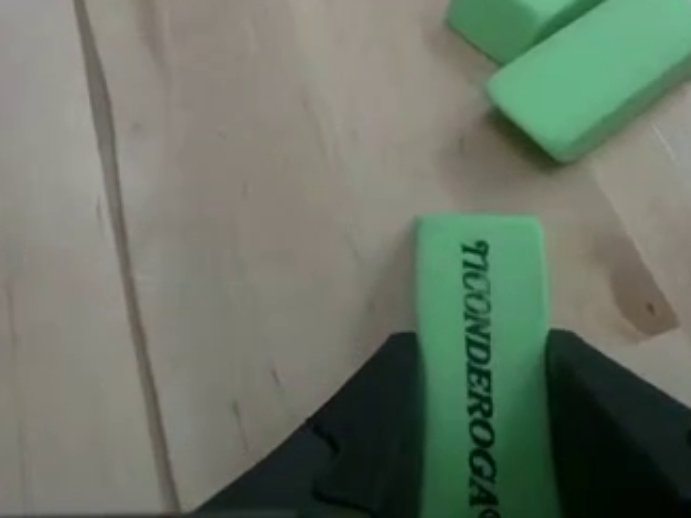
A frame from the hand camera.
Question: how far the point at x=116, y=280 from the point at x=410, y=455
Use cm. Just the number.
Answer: 6.2

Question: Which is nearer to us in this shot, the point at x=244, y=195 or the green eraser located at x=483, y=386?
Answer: green eraser located at x=483, y=386

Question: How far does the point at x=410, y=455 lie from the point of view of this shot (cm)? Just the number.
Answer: 8.1

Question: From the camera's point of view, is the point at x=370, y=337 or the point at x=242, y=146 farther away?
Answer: point at x=242, y=146

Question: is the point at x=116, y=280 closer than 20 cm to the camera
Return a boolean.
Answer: True

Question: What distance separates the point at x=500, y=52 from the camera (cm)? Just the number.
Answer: 14.0

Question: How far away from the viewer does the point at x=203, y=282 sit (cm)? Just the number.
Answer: 11.8

